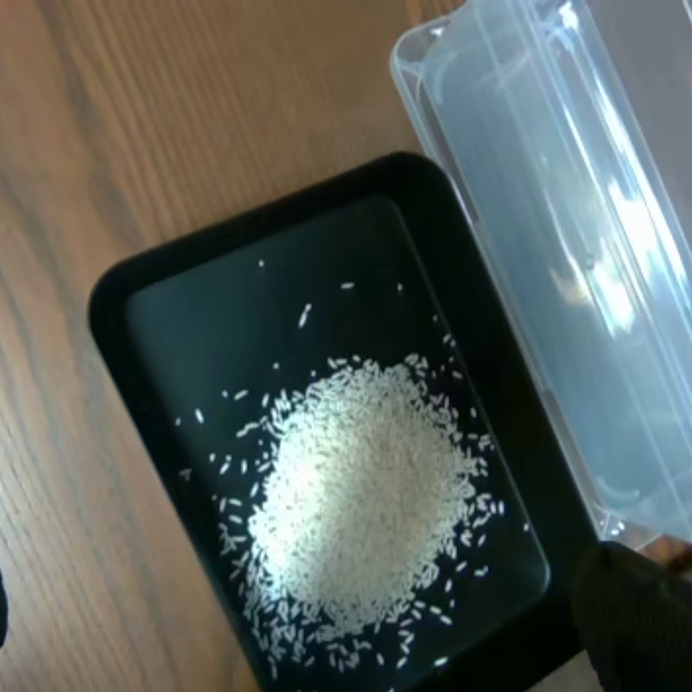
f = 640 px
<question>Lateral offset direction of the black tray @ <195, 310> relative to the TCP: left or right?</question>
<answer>left</answer>
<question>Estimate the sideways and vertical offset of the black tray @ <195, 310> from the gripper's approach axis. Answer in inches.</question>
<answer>1.7 inches left and 1.8 inches down</answer>
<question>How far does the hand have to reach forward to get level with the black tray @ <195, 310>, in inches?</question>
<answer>8.6 inches</answer>
